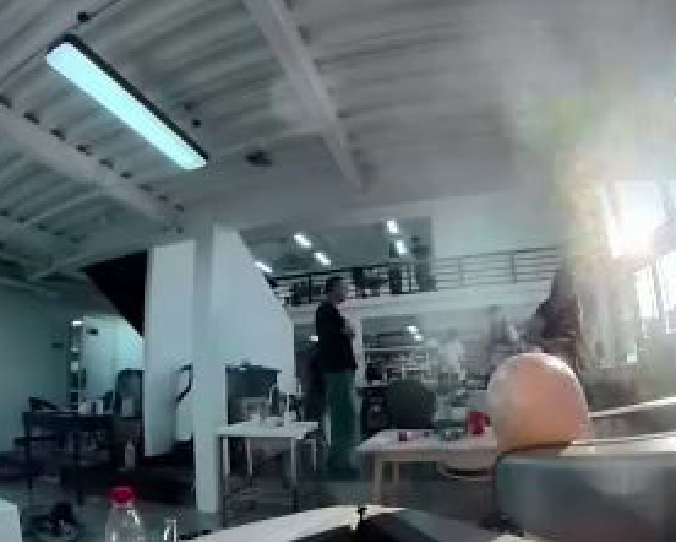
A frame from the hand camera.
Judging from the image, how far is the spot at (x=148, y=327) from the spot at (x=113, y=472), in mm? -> Somewhere around 1775 mm.
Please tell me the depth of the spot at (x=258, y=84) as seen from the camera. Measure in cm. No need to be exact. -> Its depth is about 244 cm.
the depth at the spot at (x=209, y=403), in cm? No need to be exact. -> Maybe 333 cm.
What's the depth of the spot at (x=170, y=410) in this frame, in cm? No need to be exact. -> 403 cm, roughly.
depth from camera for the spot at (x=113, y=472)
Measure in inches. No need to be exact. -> It's roughly 142 in from the lens.
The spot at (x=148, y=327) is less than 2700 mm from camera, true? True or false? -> false
